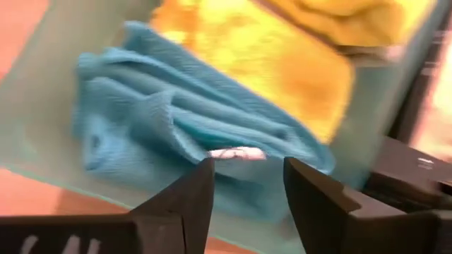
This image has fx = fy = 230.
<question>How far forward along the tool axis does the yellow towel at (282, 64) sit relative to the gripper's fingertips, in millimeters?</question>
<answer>69</answer>
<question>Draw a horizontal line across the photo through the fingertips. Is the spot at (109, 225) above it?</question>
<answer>no</answer>
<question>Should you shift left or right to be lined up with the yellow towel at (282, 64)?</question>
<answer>right</answer>
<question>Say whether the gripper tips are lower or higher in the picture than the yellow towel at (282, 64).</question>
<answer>lower</answer>
